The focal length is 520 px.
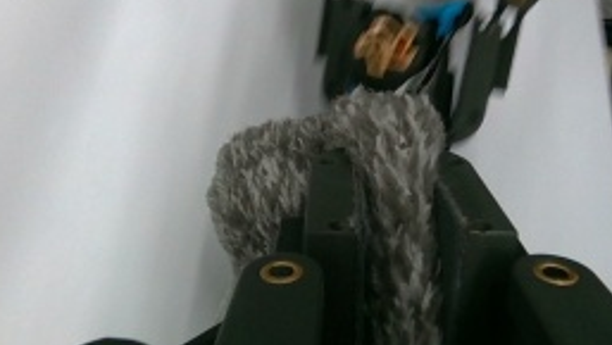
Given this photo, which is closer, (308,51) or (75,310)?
(75,310)

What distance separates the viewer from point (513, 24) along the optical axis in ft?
0.500

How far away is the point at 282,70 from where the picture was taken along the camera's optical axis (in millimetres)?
220

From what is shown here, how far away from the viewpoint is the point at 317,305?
0.212 feet

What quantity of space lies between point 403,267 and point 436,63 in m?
0.088

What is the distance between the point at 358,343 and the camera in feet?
0.276

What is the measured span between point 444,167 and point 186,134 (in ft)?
0.467

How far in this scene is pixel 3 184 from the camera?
0.701ft

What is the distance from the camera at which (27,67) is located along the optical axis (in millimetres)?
231

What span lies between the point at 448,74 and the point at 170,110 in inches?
4.62

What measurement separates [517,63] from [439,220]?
154 millimetres

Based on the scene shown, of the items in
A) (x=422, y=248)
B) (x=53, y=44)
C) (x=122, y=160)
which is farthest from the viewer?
(x=53, y=44)

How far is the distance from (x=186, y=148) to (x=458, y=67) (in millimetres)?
111

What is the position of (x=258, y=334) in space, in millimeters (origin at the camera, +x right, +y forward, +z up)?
(-5, 60, -18)

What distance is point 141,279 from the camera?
19.7 cm

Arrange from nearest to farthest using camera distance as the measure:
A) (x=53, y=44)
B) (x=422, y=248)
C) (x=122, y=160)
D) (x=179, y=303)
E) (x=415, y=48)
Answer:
(x=422, y=248)
(x=415, y=48)
(x=179, y=303)
(x=122, y=160)
(x=53, y=44)

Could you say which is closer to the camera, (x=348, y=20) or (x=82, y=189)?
(x=348, y=20)

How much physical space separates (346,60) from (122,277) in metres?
0.115

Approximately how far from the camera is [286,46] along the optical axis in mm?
224

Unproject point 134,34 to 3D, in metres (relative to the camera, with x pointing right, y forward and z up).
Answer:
(-0.075, 0.232, 0.061)

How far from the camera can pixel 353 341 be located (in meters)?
0.079

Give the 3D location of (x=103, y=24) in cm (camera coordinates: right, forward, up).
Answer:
(-9.0, 23.5, 6.6)

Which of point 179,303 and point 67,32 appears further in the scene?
point 67,32
